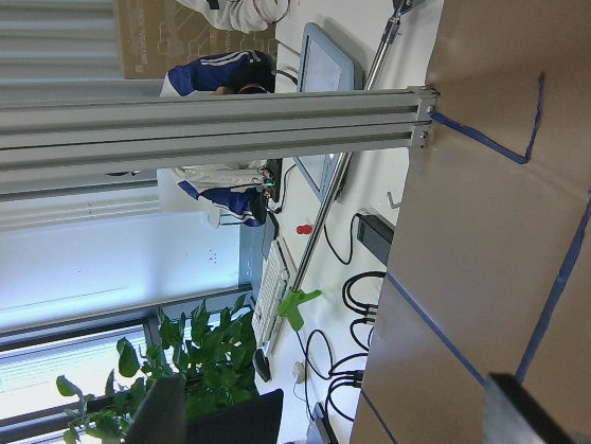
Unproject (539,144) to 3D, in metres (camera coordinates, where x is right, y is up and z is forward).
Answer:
(0.216, 0.068, 0.434)

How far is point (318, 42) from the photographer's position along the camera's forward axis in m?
0.888

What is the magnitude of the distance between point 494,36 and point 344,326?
68.6 cm

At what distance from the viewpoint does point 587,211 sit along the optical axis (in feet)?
1.315

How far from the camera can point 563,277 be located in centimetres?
43.0

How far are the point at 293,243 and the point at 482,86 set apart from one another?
78.1 centimetres

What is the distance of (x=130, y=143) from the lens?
1.434ft

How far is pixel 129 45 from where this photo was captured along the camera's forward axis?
2654mm

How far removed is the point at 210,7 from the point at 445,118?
1.014 meters

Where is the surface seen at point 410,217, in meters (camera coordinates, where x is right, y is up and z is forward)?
(0.146, 0.005, 0.628)

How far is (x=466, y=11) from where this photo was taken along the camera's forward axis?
490mm

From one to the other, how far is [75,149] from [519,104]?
397 millimetres

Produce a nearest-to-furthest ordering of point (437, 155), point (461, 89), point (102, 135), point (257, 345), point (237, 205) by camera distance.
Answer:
point (102, 135) → point (461, 89) → point (437, 155) → point (257, 345) → point (237, 205)

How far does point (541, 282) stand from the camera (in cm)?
45.2

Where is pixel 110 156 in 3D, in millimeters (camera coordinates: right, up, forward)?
(-164, 59, 437)

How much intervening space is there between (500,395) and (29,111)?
1.336 ft

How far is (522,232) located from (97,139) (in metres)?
0.396

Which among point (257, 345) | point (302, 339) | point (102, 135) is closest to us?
point (102, 135)

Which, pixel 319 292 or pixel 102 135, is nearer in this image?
pixel 102 135

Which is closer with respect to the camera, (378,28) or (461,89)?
(461,89)

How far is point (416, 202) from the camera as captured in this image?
612 millimetres

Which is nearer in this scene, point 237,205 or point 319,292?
point 319,292

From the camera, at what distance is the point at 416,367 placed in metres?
0.663
